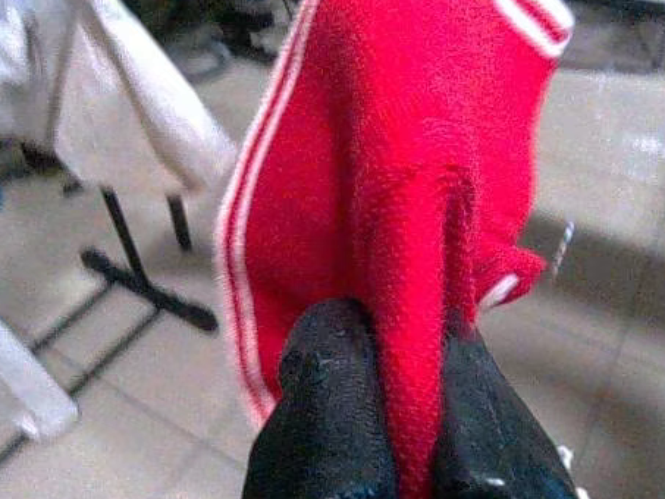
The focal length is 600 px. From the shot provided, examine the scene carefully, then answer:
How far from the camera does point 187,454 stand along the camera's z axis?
97.6cm

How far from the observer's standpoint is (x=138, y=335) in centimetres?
115.9

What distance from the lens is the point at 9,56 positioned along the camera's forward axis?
0.714 metres

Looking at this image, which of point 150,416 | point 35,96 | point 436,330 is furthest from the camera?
point 150,416

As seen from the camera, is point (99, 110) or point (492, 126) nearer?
point (492, 126)

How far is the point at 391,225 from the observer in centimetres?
7.2

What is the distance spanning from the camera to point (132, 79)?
2.455 feet

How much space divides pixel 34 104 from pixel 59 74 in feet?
0.172

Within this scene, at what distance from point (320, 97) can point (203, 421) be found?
99.3 centimetres

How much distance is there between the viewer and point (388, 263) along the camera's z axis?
0.230 ft

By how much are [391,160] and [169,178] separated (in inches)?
32.78

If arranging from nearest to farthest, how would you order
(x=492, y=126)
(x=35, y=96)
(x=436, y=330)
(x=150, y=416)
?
(x=436, y=330) < (x=492, y=126) < (x=35, y=96) < (x=150, y=416)

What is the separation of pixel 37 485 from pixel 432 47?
106.9 cm

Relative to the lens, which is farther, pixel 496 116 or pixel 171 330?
pixel 171 330

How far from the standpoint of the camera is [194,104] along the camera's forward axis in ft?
2.581

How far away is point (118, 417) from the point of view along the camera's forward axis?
102.9cm

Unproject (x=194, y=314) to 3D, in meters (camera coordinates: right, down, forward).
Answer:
(-0.268, 0.129, 1.163)

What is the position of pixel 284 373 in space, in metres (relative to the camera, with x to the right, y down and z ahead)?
(-0.006, 0.016, 0.074)

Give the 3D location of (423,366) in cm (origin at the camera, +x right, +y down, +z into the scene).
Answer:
(1.0, 1.3, 6.4)

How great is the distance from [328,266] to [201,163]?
29.10 inches

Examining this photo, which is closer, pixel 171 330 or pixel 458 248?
pixel 458 248

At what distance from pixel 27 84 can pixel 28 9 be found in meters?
0.091

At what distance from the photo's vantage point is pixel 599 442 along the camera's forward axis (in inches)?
38.79
